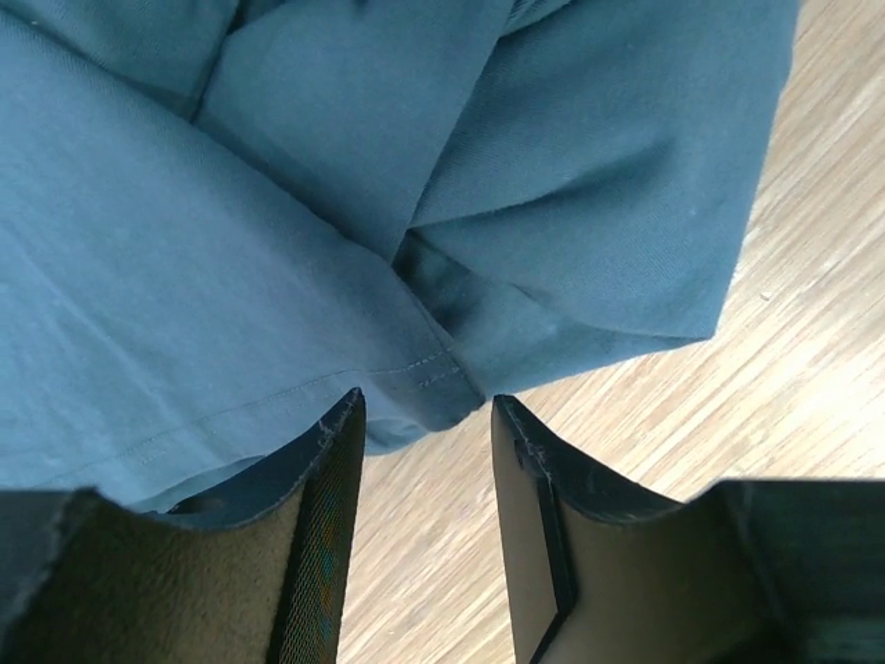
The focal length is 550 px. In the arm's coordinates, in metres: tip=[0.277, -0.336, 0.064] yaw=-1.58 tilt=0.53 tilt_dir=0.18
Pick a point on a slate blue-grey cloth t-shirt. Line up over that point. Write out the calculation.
Slate blue-grey cloth t-shirt: at (274, 206)
Spot straight below the gripper: (435, 385)
Gap right in the image ≈ -0.043 m
Gap up in the image ≈ 0.051 m
Image right, in the arm's axes = (cos(yaw), sin(yaw)) = (cos(-1.58), sin(-1.58)) = (-0.009, -1.000)
Image up, in the arm's axes = (-sin(yaw), cos(yaw)) = (1.000, -0.009)
Move = gap right × image right + gap up × image up = -0.043 × (-0.009, -1.000) + 0.051 × (1.000, -0.009) = (0.051, 0.043) m
Target = tip + move = (0.277, -0.336) + (0.051, 0.043) = (0.328, -0.293) m
Length of the move = √(0.051² + 0.043²) = 0.067 m
Lined up already (within 0.02 m)? 0.067 ≥ 0.02, so no
